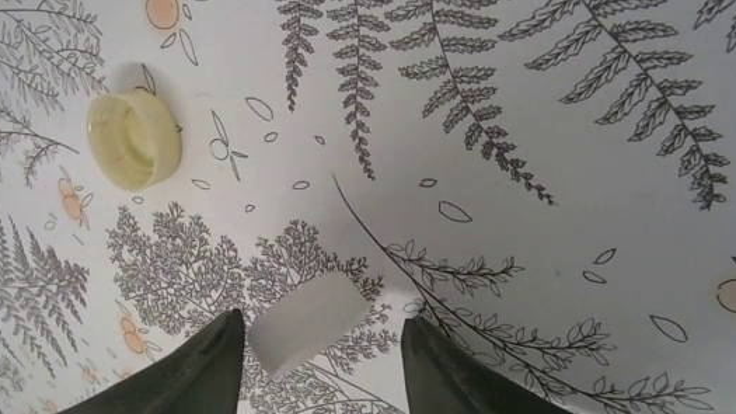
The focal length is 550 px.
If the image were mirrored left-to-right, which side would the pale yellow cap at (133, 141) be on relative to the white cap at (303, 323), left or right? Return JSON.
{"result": "right"}

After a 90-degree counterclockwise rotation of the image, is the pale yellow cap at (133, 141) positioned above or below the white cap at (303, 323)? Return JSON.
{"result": "below"}

